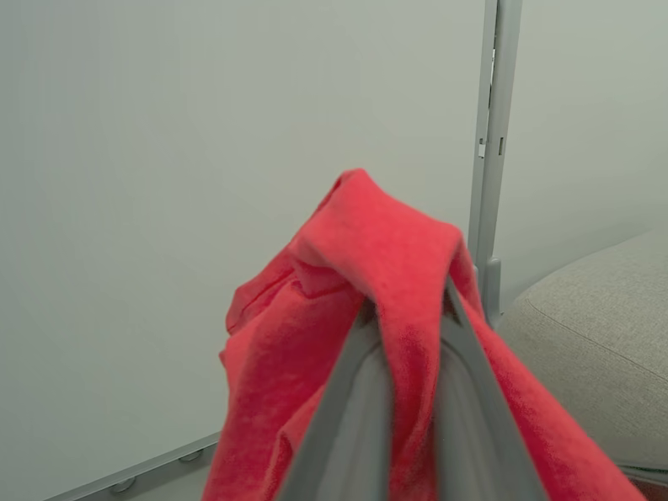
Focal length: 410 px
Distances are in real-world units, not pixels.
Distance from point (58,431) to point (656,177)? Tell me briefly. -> Best guess: 140.2 cm.
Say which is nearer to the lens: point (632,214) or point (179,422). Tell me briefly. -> Point (179,422).
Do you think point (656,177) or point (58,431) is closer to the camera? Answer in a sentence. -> It's point (58,431).
